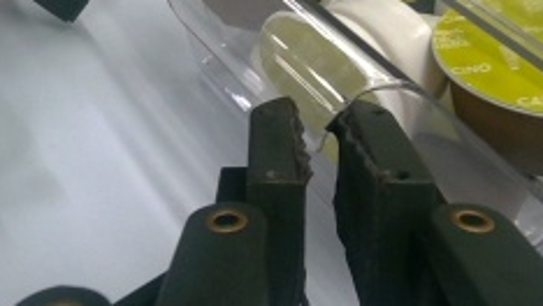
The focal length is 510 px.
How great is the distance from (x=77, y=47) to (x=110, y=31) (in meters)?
0.018

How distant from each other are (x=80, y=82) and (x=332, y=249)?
0.456 feet

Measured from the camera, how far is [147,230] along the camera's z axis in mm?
196

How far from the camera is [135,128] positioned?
21.9 centimetres

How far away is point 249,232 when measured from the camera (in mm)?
71

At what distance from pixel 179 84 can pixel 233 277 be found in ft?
0.579

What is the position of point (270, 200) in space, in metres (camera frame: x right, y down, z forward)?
(0.000, 0.007, 0.079)

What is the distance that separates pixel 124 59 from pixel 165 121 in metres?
0.044

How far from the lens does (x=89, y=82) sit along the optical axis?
0.233 metres

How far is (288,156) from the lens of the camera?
8.6 centimetres

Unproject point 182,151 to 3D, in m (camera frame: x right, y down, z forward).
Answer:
(-0.037, -0.001, 0.212)

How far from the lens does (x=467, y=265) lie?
64 mm

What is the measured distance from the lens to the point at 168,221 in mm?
198

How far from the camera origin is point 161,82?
0.231 meters

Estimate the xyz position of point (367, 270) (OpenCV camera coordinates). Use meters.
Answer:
(0.015, 0.018, 0.081)

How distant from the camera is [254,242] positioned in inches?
2.72
